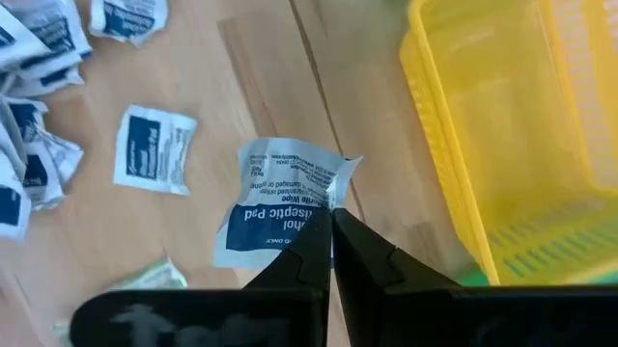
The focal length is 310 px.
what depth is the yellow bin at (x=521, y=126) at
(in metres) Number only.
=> 0.192
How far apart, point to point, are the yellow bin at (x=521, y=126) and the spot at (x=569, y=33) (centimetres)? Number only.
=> 5.5
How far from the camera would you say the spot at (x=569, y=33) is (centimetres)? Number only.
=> 17.6
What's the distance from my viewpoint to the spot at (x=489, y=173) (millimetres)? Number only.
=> 196
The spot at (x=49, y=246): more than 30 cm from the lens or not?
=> no
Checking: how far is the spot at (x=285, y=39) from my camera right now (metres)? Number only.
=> 0.181
